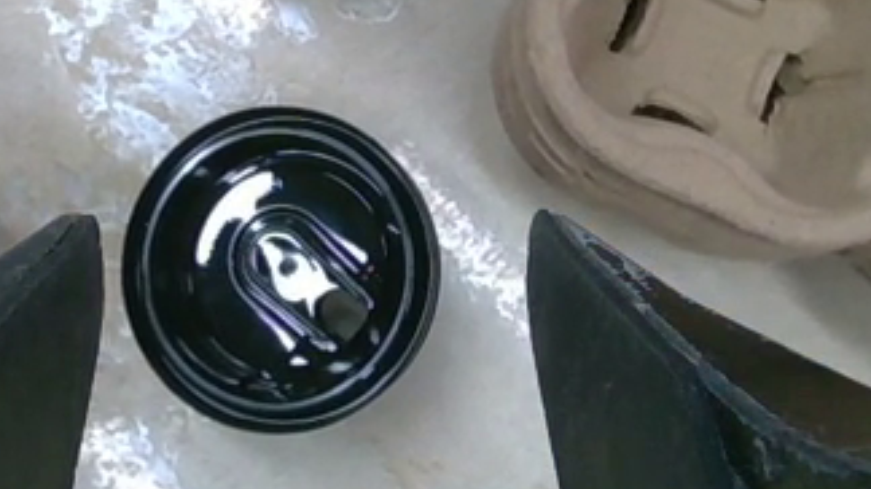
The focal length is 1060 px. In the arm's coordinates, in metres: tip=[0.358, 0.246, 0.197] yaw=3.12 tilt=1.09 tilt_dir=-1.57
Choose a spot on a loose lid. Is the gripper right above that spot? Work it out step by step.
Loose lid: pixel (280, 267)
Where the gripper would land: (340, 285)
Gap right in the picture ≈ -0.016 m
Gap up in the picture ≈ 0.005 m
Picture right, in the arm's axes = (cos(yaw), sin(yaw)) = (cos(3.12), sin(3.12)) = (-1.000, 0.022)
Picture up, in the arm's axes = (-sin(yaw), cos(yaw)) = (-0.022, -1.000)
Move = gap right × picture right + gap up × picture up = -0.016 × (-1.000, 0.022) + 0.005 × (-0.022, -1.000) = (0.016, -0.005) m
Target = tip + move = (0.358, 0.246) + (0.016, -0.005) = (0.374, 0.241) m
Length of the move = √(0.016² + (-0.005)²) = 0.017 m
Lined up (within 0.02 m)? 0.017 < 0.02, so yes
